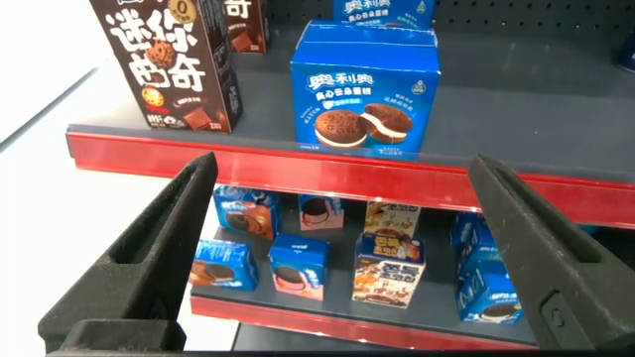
Relative to the camera, the blue cookie box located at 360,64 sits at a depth of 0.245 meters.
The blue cookie box located at 360,64 is approximately 0.110 meters in width.
The straight-line distance between the blue cookie box located at 360,64 and the brown box located at 166,34 is 0.166 meters.
